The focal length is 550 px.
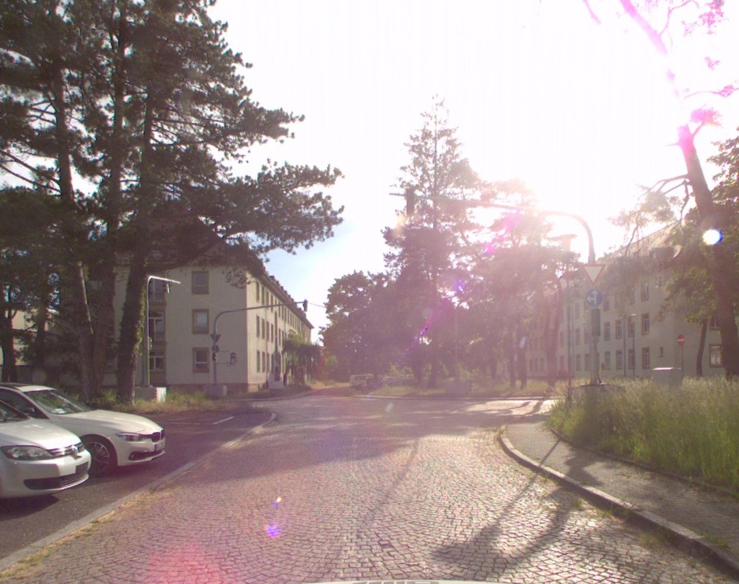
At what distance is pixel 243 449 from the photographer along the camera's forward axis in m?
12.3

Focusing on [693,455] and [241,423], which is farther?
[241,423]

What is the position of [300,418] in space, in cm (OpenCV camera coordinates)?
(-264, 484, 2089)

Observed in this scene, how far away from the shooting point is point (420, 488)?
23.7 ft

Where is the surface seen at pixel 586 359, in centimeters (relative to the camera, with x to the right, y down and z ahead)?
(2885, 870, 7068)

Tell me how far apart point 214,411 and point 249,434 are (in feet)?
22.7

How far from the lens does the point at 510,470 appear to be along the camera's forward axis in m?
8.78

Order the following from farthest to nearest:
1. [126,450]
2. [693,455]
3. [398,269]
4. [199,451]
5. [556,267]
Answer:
[398,269] > [556,267] > [199,451] > [126,450] > [693,455]

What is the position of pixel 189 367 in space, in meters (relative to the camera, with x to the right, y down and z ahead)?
(-16.16, 6.81, 49.33)

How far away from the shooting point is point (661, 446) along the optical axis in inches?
308

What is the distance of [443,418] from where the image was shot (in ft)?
63.1

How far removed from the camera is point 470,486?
7.34 metres

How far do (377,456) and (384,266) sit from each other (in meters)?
37.3

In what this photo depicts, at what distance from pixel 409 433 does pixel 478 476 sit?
6268 mm

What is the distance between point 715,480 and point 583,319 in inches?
2751

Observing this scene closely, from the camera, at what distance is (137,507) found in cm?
678

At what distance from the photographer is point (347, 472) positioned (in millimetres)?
8571

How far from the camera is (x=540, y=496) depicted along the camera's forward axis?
674 cm

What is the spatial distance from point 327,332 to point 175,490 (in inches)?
2005

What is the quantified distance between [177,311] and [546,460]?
150ft

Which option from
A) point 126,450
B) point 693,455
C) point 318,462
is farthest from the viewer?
point 318,462

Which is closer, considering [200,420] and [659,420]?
[659,420]

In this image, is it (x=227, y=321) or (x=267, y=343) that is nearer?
(x=227, y=321)
